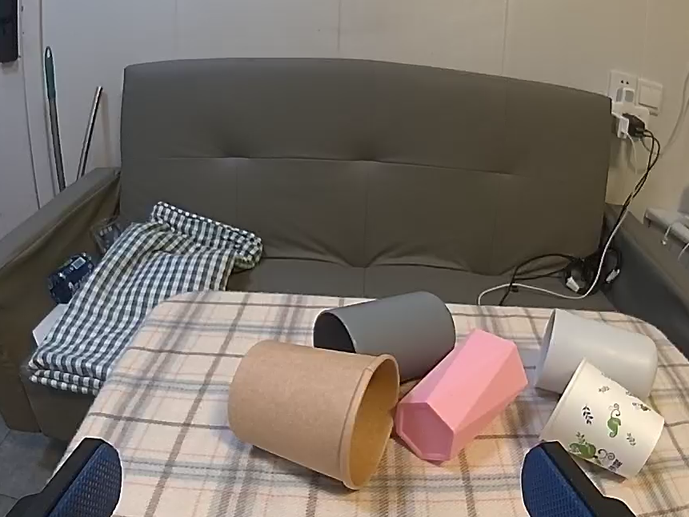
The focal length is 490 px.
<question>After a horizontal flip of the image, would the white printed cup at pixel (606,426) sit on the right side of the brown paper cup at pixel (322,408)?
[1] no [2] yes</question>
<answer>[1]</answer>
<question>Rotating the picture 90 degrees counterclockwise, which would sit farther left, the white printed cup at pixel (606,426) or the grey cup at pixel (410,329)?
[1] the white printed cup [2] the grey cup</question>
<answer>[2]</answer>
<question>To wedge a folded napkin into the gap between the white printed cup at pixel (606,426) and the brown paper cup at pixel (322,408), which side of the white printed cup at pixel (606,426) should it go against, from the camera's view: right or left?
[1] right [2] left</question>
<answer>[2]</answer>
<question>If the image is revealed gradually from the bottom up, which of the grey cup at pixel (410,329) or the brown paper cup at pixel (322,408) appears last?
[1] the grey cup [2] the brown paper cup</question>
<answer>[1]</answer>
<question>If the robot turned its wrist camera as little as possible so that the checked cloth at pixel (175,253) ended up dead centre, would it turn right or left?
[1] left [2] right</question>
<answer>[1]</answer>
